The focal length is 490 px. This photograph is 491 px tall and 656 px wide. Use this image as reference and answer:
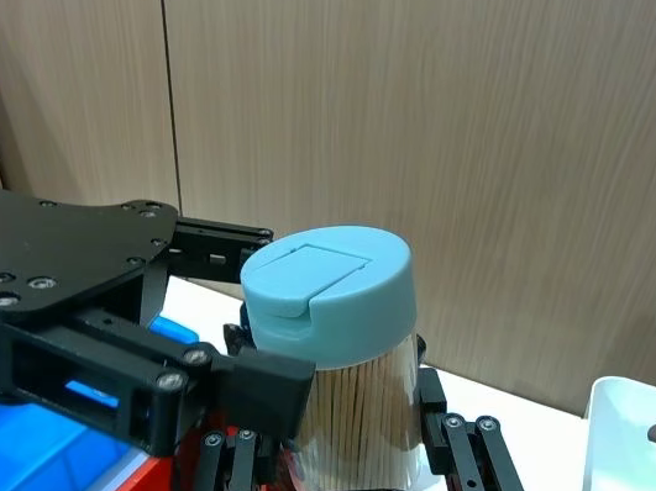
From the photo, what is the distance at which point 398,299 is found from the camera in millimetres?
118

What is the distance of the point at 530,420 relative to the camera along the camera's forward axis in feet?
1.757

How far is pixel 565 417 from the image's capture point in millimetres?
540

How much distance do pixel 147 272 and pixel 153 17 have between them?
571 mm

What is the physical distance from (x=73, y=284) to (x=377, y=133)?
0.445m

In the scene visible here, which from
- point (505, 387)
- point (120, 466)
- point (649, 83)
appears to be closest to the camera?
point (649, 83)

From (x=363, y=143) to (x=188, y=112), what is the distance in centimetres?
24.9

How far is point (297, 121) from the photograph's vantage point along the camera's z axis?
0.566 metres

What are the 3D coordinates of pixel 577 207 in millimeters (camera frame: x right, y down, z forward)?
(240, -36, 461)

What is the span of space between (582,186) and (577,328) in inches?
6.11

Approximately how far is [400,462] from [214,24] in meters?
0.558

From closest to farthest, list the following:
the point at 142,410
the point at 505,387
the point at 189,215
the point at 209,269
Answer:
1. the point at 142,410
2. the point at 209,269
3. the point at 505,387
4. the point at 189,215

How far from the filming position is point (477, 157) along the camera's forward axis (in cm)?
48.6

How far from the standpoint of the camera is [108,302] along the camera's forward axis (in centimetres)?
12.6

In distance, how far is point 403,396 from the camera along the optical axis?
0.129 meters

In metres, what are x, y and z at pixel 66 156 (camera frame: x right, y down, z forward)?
(-0.418, -0.143, 0.778)

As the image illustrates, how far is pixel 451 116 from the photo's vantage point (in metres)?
0.482

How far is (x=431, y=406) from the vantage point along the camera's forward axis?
0.139 metres

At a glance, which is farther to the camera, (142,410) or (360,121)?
(360,121)

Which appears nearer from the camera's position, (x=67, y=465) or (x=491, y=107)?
(x=67, y=465)

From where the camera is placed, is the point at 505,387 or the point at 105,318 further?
the point at 505,387

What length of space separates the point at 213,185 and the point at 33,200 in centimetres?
51.1

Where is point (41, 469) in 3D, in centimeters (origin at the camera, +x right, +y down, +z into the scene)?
(-22.0, 17.2, 37.6)
